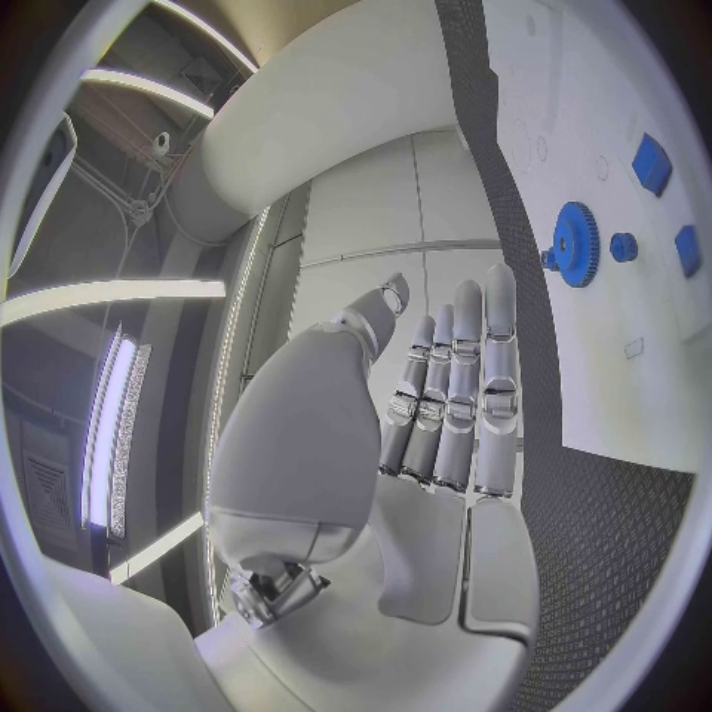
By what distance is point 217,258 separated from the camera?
1.467 meters

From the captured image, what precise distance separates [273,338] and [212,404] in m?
0.652

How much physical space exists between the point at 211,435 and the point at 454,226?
2066 mm

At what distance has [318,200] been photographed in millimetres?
1364

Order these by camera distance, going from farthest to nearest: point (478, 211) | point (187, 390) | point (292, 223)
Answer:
point (292, 223) > point (187, 390) > point (478, 211)

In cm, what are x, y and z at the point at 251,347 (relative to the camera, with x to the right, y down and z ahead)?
(-100.3, -8.0, 169.6)

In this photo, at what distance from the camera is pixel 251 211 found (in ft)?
4.222

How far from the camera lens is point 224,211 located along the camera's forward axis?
121.6cm

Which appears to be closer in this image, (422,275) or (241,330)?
(422,275)

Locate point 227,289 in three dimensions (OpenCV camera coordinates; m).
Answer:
(-1.040, -0.434, 1.340)

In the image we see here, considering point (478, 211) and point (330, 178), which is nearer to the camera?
point (478, 211)

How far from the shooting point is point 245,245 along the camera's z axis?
4.544 feet

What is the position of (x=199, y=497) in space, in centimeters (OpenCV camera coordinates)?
(-128.8, 89.8, 115.4)

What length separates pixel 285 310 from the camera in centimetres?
158.6

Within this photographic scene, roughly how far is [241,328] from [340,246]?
1097 millimetres

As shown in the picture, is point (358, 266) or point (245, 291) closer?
point (358, 266)

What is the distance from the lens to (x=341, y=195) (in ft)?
4.192

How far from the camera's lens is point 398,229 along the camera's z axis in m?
1.063

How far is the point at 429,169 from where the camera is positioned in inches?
40.82

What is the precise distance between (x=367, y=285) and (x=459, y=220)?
61.0cm

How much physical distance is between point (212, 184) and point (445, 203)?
5.213ft

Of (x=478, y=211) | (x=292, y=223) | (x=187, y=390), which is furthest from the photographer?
(x=292, y=223)

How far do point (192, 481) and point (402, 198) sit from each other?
2.316 metres
